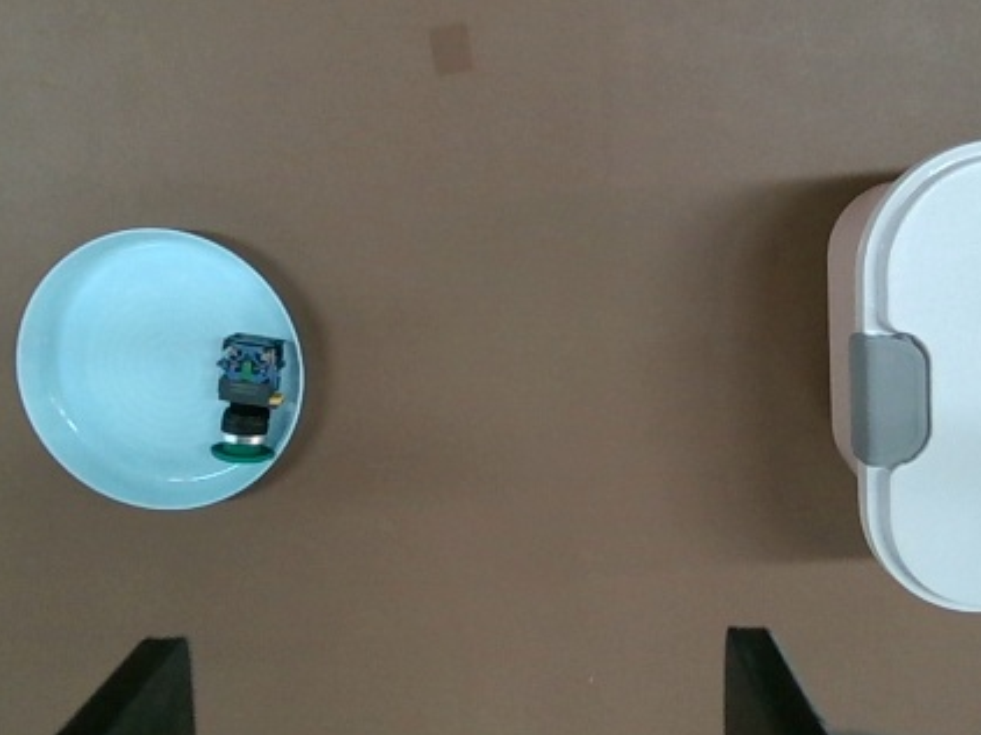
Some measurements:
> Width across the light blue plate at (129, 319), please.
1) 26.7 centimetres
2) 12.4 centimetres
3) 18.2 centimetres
3
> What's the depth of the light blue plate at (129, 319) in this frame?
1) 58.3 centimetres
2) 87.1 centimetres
1
